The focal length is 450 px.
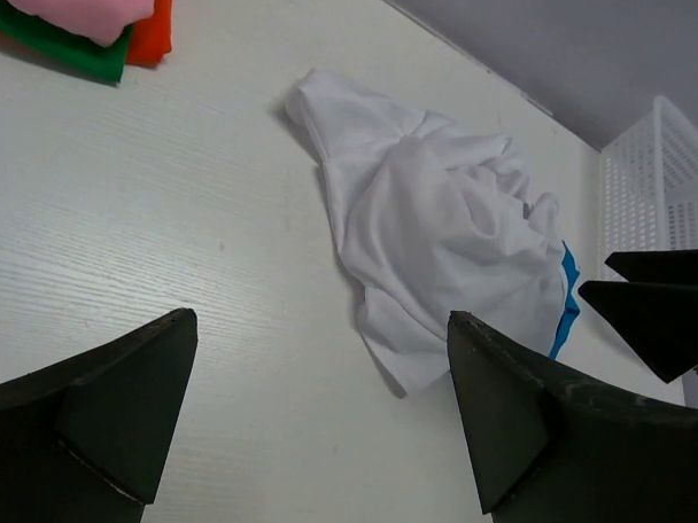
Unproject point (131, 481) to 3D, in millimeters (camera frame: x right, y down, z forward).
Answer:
(-51, 51, 102)

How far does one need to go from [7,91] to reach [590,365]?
2.226 feet

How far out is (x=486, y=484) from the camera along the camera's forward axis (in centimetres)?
11.0

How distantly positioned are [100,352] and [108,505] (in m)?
0.033

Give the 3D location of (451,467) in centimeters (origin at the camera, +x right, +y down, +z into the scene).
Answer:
(9.9, 20.0, 43.4)

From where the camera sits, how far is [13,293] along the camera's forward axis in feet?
0.898

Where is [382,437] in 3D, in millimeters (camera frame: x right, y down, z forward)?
(30, 157, 398)

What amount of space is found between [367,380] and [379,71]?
1.091 feet

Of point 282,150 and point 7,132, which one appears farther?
point 282,150

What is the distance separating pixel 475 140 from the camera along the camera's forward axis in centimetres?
45.1

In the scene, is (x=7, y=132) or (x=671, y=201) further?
(x=671, y=201)

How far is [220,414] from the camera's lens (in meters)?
0.327

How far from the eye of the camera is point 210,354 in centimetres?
33.2

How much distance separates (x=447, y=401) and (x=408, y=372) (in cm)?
6.2

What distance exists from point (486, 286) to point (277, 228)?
0.188 metres

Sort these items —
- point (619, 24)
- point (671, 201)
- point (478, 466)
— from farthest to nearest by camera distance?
point (671, 201)
point (619, 24)
point (478, 466)

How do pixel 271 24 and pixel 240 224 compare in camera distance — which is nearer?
pixel 240 224

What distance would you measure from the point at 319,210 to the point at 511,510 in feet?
1.126

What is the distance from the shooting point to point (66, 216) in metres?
0.300

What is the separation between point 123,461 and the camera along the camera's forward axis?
0.098 meters

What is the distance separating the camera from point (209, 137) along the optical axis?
1.220 feet

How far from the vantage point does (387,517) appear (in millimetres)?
383

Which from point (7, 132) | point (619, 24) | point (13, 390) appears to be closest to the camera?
point (13, 390)
